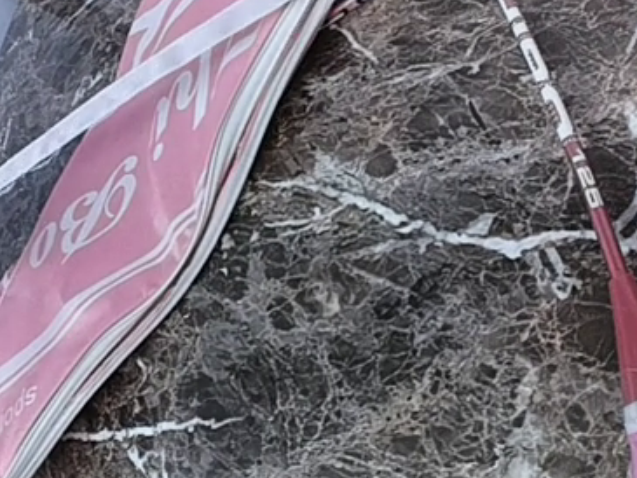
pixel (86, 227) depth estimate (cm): 37.3
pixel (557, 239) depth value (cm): 21.1
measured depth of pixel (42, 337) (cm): 34.8
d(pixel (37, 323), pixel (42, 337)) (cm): 1.7
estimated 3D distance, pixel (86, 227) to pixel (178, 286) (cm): 10.1
